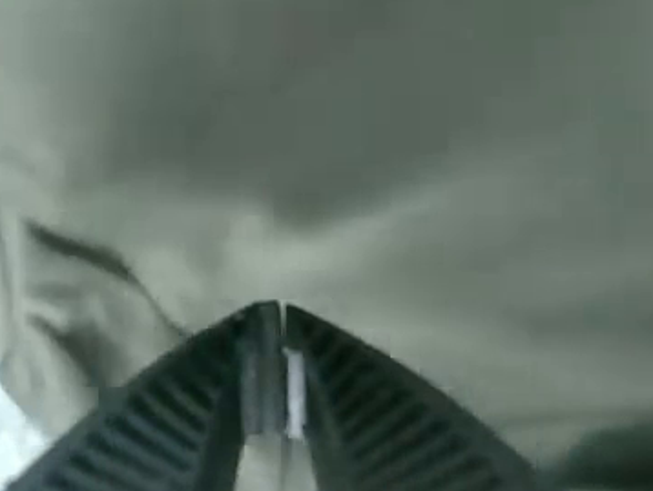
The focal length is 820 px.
> Can you estimate how far the surface at column 77, row 320 is from the olive shirt located at column 478, row 73?
1) 583 millimetres
2) 154 millimetres
3) 299 millimetres
4) 79 millimetres
4)
> If I'm looking through this camera, how far away is the olive shirt located at column 478, row 73?
1) 63 millimetres
2) 90 millimetres
3) 129 millimetres
3)
> Give me the depth of the surface at column 161, row 110.
1) 131 millimetres
2) 194 millimetres
1)
